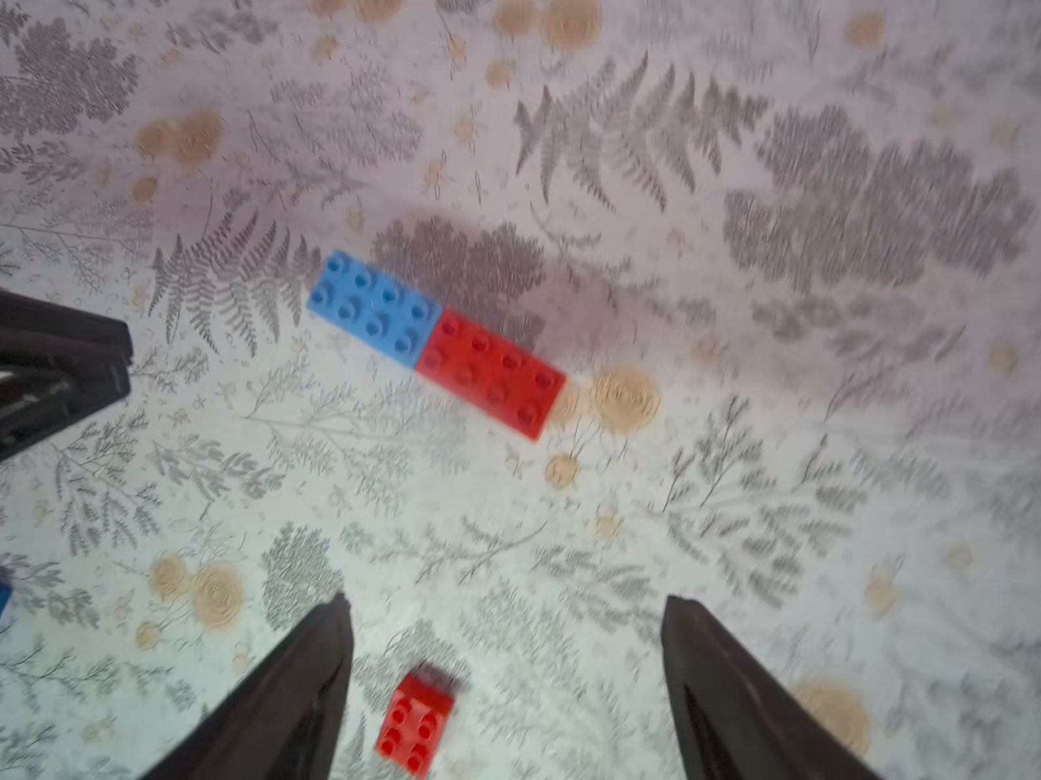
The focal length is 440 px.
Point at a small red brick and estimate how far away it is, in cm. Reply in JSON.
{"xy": [418, 733], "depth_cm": 23.0}
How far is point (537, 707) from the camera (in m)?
0.242
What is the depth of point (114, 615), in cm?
29.6
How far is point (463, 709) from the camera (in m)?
0.249
